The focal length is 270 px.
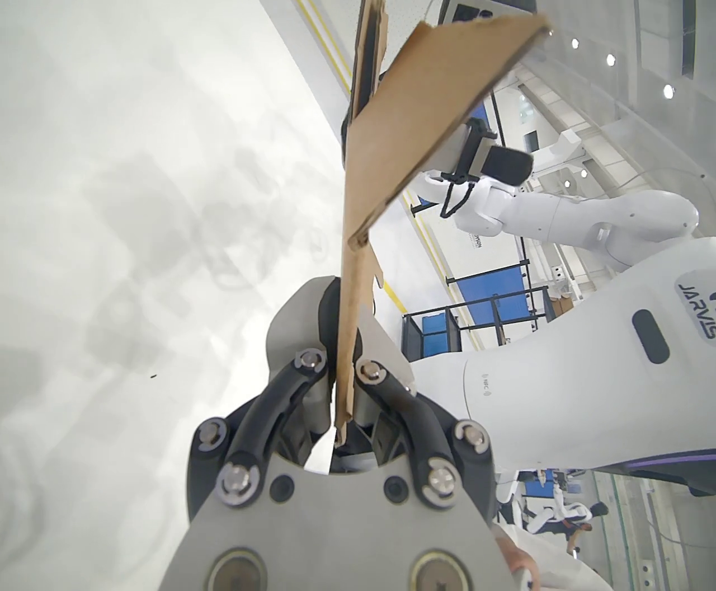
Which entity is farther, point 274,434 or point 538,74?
point 538,74

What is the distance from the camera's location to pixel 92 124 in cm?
20.2

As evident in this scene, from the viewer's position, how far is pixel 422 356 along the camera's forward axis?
2335 mm

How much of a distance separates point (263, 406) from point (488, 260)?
162.68 inches

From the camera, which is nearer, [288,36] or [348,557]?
[348,557]

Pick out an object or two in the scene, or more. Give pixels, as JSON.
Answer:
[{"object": "cardboard", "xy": [391, 146]}]

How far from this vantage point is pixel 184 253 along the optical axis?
0.255 meters

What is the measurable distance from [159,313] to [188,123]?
0.216 m

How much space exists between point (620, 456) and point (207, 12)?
796mm

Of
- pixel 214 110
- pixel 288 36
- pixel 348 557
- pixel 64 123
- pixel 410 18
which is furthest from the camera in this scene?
pixel 410 18

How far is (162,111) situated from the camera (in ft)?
0.852

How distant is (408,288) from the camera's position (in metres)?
2.699

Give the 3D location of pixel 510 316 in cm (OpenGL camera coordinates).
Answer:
(174.2, -16.7, -272.3)

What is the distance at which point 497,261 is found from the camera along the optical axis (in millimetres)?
3596

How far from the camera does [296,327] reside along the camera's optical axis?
0.108 meters

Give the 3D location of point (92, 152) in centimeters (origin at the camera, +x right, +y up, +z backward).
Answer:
(-20.1, 11.9, -20.0)

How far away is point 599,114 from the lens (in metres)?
3.855

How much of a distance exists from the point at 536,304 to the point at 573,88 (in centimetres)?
453.9
